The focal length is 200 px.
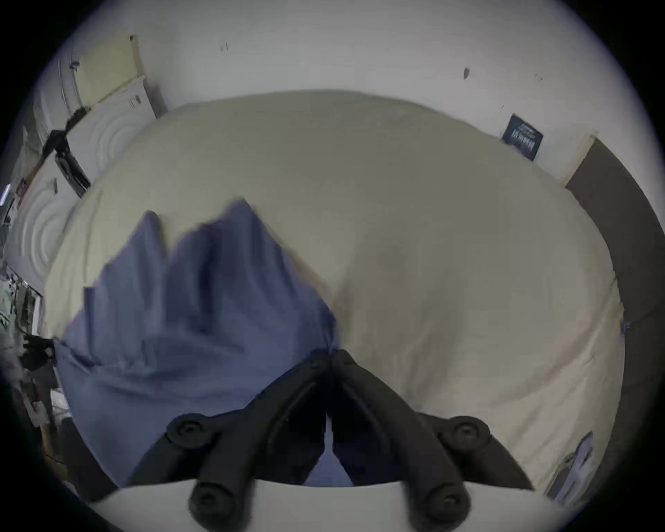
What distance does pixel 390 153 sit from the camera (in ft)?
0.92

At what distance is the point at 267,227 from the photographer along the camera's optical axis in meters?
0.20

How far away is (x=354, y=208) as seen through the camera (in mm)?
212

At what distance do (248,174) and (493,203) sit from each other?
37.3cm

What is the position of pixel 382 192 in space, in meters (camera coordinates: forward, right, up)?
(0.226, 0.061, 0.091)

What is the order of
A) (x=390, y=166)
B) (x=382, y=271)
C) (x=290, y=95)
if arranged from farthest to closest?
(x=290, y=95) > (x=390, y=166) > (x=382, y=271)

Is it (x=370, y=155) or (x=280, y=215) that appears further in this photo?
(x=370, y=155)

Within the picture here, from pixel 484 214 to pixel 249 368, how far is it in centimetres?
34.6

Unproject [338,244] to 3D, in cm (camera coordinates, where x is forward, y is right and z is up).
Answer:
(18.9, 0.6, 2.1)

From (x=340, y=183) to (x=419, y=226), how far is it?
110mm

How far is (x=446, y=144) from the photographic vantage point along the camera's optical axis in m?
0.32

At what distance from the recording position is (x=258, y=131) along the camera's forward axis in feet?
1.13

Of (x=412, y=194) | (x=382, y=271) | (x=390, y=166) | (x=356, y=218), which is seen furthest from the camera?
(x=390, y=166)

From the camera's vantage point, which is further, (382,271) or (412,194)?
(412,194)

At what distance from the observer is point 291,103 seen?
0.48 m

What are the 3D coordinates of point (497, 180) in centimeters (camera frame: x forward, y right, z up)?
(26.3, 31.1, 16.2)

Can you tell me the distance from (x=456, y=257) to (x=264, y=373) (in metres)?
0.23

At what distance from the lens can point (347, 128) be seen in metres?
0.33

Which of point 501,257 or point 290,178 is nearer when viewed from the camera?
point 501,257

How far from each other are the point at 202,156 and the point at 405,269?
423 mm

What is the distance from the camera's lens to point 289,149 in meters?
0.29

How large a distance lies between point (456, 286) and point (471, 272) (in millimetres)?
28

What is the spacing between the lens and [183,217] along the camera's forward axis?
0.21m
